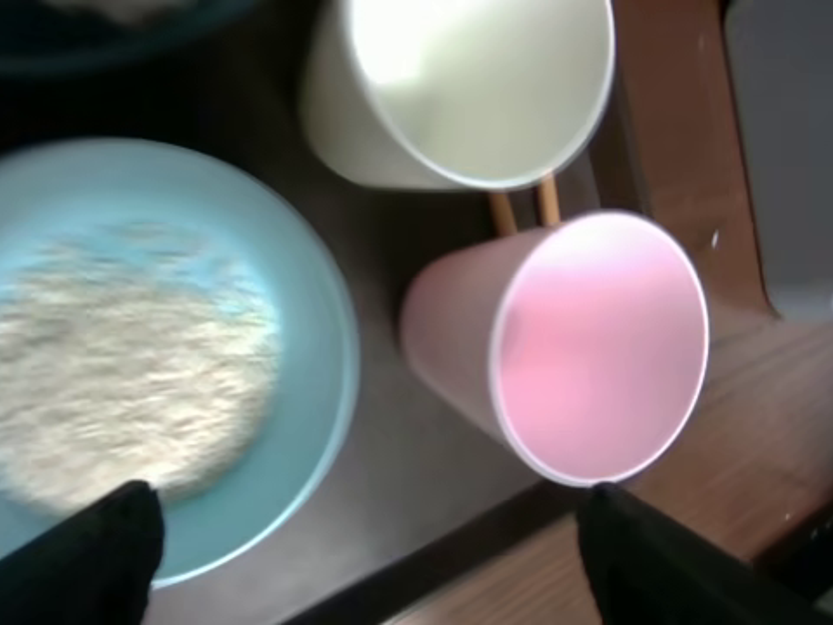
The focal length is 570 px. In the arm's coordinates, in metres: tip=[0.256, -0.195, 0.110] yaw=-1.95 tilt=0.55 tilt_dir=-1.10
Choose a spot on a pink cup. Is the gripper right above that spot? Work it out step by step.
Pink cup: pixel (556, 323)
Where the gripper would land: (251, 397)
Offset right in the image ≈ 0.106 m
Offset up in the image ≈ 0.025 m
Image right, in the arm's axes = (cos(yaw), sin(yaw)) = (cos(-1.95), sin(-1.95)) = (-0.370, -0.929)
Image up, in the arm's axes = (-sin(yaw), cos(yaw)) = (0.929, -0.370)
Move = offset right × image right + offset up × image up = 0.106 × (-0.370, -0.929) + 0.025 × (0.929, -0.370) = (-0.016, -0.108) m
Target = tip + move = (0.256, -0.195) + (-0.016, -0.108) = (0.240, -0.303) m
Distance to move = √((-0.016)² + (-0.108)²) = 0.109 m
Lined up (within 0.02 m)? 0.109 ≥ 0.02, so no
